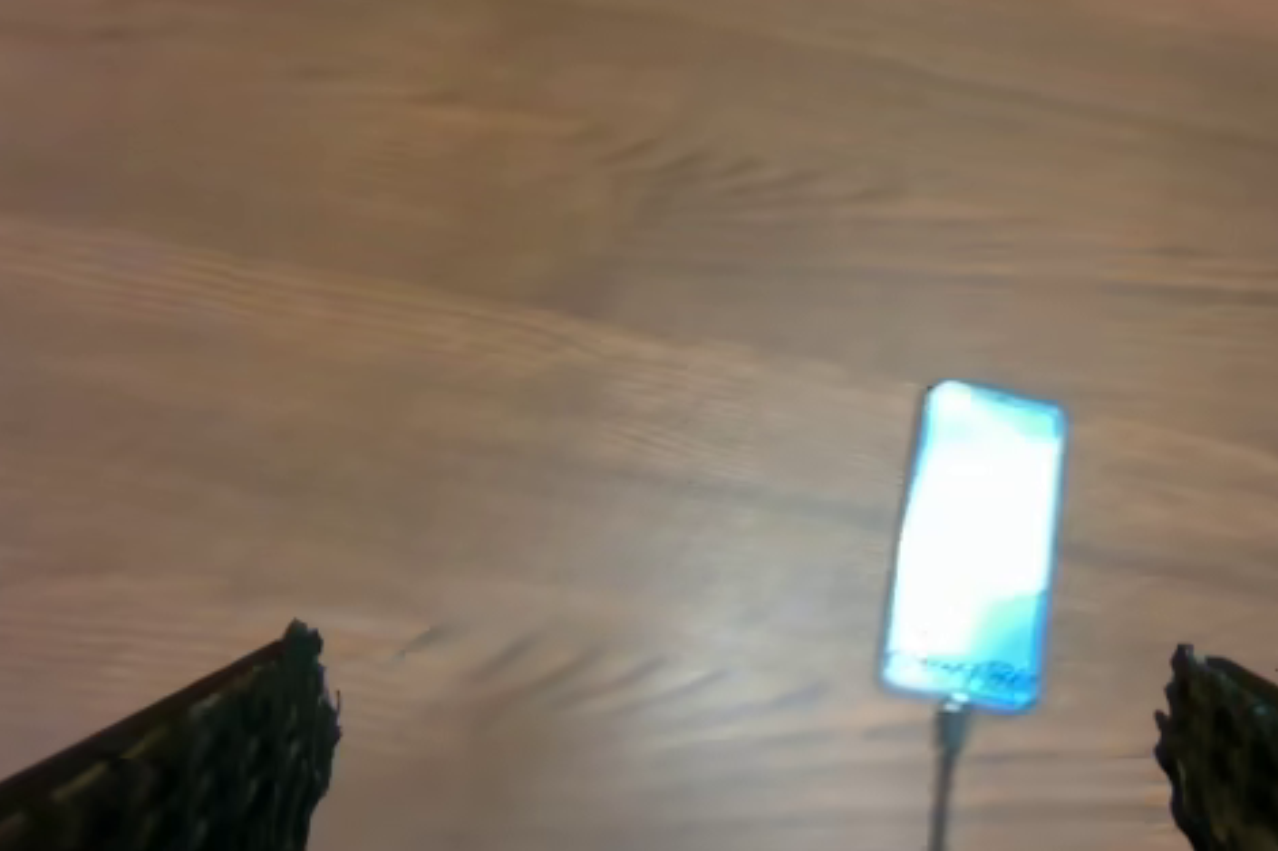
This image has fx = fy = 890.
Query: What depth does the camera see the phone at?
A: 0.228 m B: 0.116 m C: 0.448 m D: 0.059 m
Result: C
Query: is the phone thinner than 0.17 m across
A: No B: Yes
Result: B
Query: Work out how long the phone is.
A: 0.721 m B: 0.340 m C: 0.160 m D: 1.530 m
Result: C
